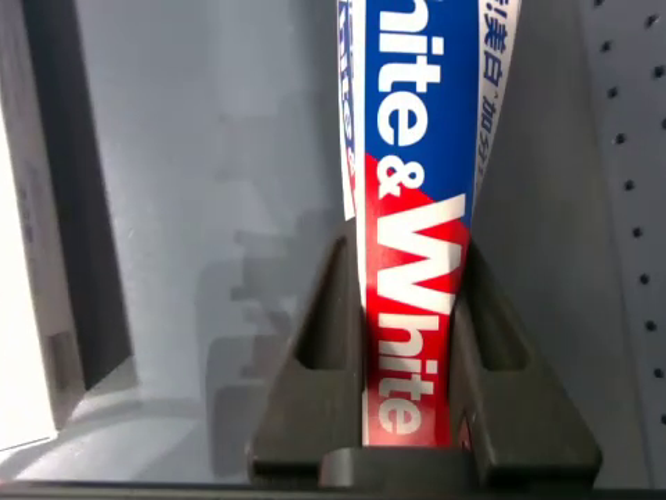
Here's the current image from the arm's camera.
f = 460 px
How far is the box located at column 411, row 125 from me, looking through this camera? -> ~74 millimeters
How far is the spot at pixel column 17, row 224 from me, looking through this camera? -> ~104 millimeters
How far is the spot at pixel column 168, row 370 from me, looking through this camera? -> ~156 millimeters
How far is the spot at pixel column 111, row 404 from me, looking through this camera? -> ~149 millimeters
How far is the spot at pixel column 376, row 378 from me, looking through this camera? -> ~87 millimeters
